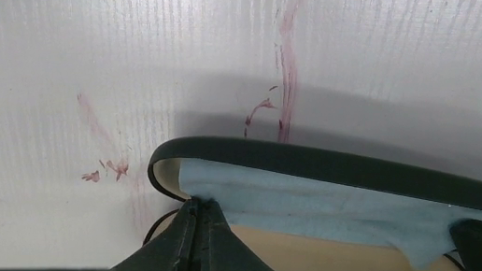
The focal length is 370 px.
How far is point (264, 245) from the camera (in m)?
0.179
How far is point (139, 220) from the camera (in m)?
0.191
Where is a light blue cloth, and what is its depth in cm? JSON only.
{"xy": [258, 199], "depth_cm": 16.0}
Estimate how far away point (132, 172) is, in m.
0.180
